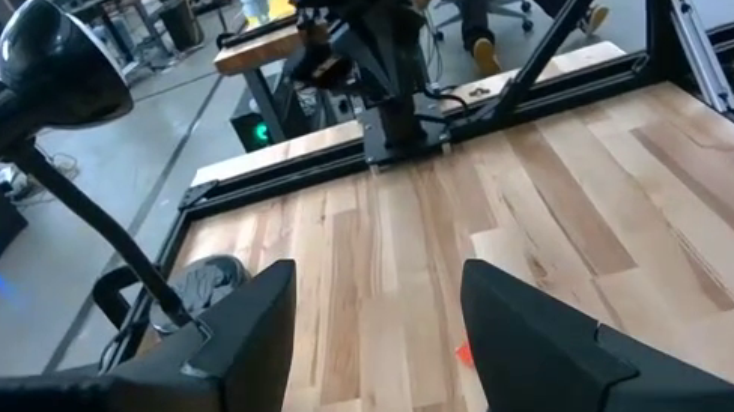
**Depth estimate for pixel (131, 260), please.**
53.6 cm

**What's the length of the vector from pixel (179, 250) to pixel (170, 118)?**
391.8 cm

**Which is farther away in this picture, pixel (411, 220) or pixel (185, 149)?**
pixel (185, 149)

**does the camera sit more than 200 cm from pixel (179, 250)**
no

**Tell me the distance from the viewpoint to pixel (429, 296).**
50.2 cm

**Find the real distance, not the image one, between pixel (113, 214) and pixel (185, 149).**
73.6 cm

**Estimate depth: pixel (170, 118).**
425.3 cm

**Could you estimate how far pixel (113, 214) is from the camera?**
303.8 cm

